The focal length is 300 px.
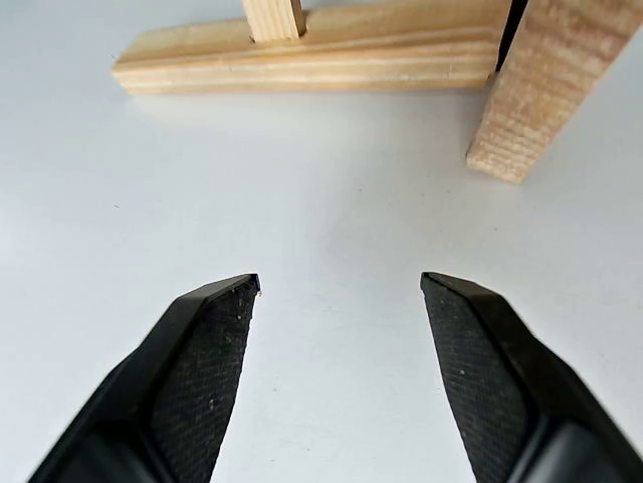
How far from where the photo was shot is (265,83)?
19.6 cm

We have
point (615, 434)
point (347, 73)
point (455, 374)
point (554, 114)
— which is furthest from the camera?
point (347, 73)

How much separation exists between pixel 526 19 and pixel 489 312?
0.323ft

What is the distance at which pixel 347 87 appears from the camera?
0.186 meters

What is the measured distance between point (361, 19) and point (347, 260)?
138mm

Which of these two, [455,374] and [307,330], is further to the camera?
[307,330]

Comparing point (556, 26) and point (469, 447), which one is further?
point (556, 26)

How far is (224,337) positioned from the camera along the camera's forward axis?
7.8 centimetres

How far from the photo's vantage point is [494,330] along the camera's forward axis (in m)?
0.062

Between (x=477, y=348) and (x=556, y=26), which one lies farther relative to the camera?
(x=556, y=26)

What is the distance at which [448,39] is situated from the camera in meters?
0.154

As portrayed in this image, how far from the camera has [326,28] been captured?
177mm

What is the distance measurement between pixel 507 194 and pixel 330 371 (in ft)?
0.394

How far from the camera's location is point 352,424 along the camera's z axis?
4.98 inches

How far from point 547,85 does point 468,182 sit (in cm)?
5.1

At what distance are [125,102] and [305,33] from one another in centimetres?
14.5

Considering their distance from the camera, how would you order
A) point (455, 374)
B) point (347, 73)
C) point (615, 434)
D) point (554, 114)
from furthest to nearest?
1. point (347, 73)
2. point (554, 114)
3. point (455, 374)
4. point (615, 434)

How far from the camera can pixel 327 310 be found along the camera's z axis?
143 mm

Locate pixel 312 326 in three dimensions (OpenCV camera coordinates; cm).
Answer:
(-0.8, 3.0, 14.1)

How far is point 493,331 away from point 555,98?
10.6 centimetres

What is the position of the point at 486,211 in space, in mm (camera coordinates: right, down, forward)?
(76, -24, 148)

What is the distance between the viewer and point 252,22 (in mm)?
176

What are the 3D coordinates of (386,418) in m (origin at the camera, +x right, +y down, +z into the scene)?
(0.023, 0.064, 0.125)
